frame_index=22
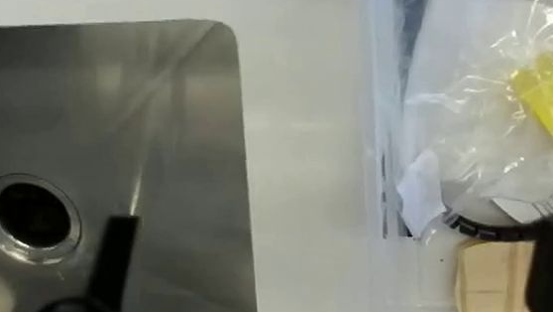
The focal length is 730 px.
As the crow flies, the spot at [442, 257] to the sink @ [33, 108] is 42.9 cm.
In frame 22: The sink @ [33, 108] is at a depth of 72.2 cm.
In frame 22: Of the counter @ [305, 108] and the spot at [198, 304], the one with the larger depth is the spot at [198, 304].
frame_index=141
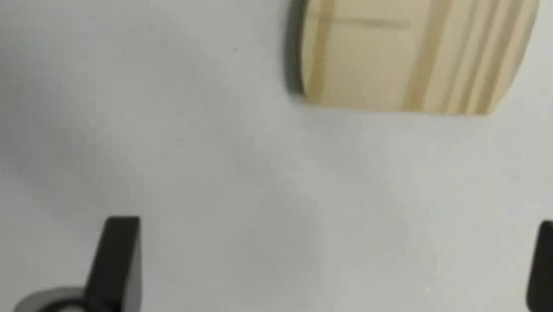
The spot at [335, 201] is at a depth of 24.3 cm.
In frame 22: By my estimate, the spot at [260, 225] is 53.5 cm from the camera.
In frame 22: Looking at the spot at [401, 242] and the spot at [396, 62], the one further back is the spot at [401, 242].
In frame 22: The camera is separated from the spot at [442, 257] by 53.4 cm.
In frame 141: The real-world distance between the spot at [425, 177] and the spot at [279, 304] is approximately 6.8 cm.
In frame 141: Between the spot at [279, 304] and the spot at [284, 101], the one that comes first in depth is the spot at [284, 101].
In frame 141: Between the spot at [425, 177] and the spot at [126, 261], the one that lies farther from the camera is the spot at [425, 177].
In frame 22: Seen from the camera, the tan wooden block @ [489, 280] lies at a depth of 53.4 cm.
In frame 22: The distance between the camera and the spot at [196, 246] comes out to 77.5 cm.
